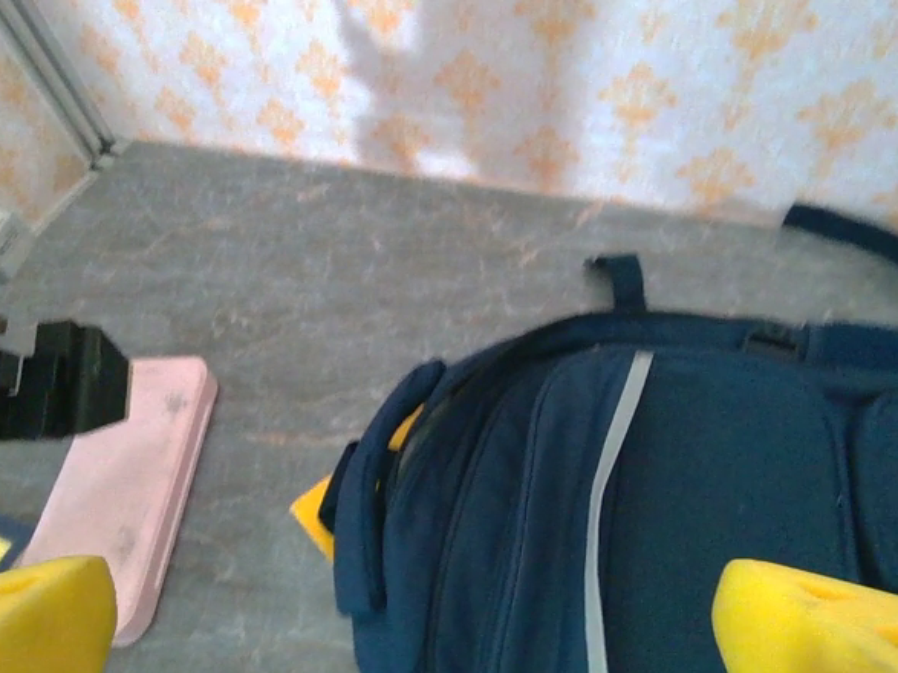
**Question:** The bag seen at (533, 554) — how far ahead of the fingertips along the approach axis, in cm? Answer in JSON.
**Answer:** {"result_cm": 14.9}

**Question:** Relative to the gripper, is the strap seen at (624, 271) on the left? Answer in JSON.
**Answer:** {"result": false}

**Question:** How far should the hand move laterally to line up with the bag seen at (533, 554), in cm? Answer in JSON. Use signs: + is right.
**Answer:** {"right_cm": 5.7}

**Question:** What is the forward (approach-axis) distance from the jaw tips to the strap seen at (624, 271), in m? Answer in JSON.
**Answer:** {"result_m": 0.391}

